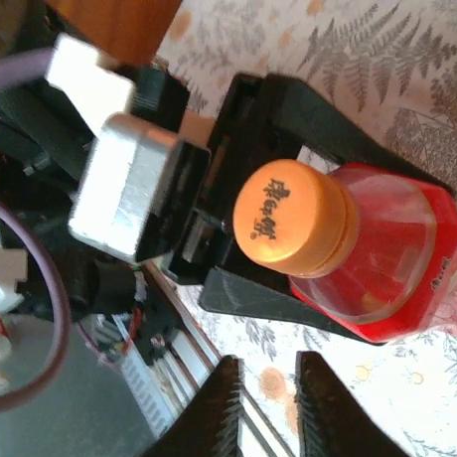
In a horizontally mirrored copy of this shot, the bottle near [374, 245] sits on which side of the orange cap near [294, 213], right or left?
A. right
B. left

B.

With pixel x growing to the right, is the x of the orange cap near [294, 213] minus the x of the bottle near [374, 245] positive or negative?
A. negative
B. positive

A.

